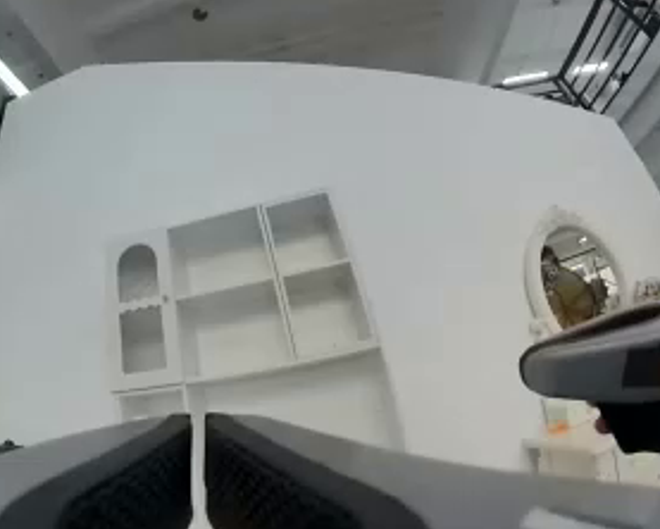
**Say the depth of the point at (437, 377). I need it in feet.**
4.8

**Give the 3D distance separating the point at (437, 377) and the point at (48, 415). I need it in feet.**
5.7

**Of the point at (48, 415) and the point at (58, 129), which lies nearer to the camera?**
point at (48, 415)

